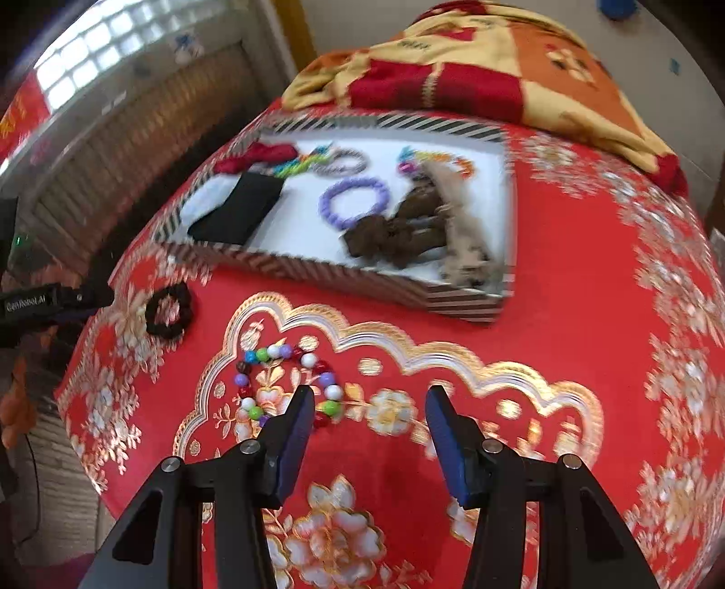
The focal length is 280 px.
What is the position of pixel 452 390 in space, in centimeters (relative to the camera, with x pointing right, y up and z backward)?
(5.2, -4.1, -15.5)

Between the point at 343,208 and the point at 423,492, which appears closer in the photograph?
the point at 423,492

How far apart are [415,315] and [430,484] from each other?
0.345 ft

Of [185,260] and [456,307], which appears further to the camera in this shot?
[185,260]

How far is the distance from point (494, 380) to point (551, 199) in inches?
7.82

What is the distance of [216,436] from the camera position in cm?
16.4

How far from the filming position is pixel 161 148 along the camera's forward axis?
1.195 feet

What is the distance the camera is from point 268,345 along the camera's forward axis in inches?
7.43

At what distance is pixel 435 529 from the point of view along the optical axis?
12.0 cm

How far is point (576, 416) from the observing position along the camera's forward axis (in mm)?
131

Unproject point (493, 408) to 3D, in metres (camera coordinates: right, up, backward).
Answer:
(0.075, -0.051, -0.146)

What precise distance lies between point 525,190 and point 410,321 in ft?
0.617

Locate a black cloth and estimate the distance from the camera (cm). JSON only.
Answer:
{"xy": [240, 209], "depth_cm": 21.1}

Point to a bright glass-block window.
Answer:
(118,50)

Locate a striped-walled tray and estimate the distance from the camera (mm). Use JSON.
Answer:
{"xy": [345, 272], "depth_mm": 165}

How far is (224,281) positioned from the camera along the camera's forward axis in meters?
0.225

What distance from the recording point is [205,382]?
0.604ft

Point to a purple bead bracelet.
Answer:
(354,200)

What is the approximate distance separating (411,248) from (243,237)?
0.138 meters

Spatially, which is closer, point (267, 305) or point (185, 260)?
point (267, 305)

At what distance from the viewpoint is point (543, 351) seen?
15.4 centimetres
